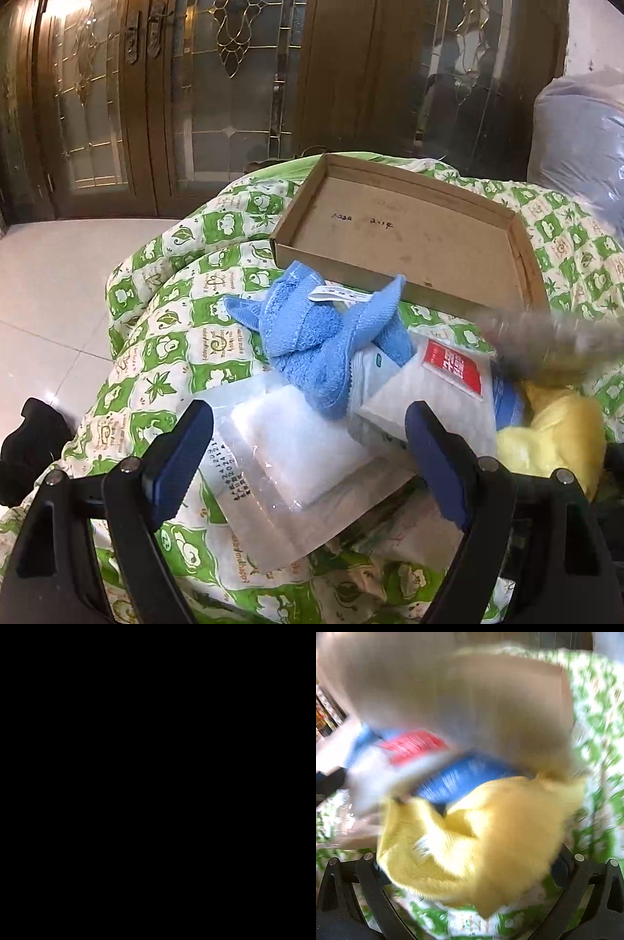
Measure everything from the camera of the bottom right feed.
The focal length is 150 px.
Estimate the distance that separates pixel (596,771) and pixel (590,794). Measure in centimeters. 3.3
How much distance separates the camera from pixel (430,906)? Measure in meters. 0.102
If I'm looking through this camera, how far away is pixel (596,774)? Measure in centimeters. 13.6
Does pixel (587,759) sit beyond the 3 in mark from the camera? yes
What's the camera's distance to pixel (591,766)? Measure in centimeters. 14.4
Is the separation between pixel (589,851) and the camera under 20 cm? yes
